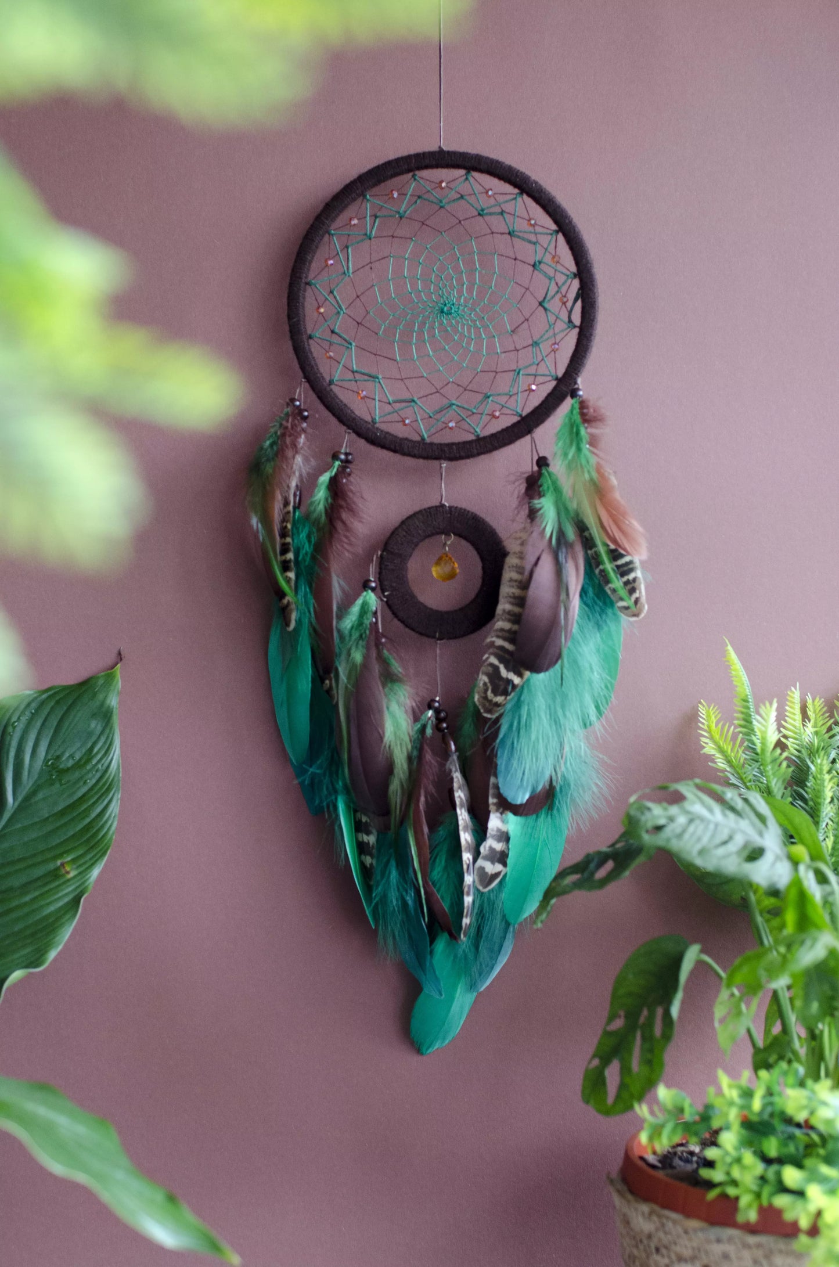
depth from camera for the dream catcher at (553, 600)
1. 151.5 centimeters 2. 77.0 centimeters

2. 77.0 centimeters

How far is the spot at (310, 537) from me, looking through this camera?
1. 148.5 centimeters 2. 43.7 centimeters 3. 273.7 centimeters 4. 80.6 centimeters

4. 80.6 centimeters

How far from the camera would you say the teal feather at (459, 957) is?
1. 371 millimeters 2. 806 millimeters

2. 806 millimeters

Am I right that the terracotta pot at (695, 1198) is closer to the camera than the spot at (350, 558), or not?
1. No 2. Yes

2. Yes

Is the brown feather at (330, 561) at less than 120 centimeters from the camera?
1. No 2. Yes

2. Yes

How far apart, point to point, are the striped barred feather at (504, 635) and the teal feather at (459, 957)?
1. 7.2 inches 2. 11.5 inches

1. 7.2 inches

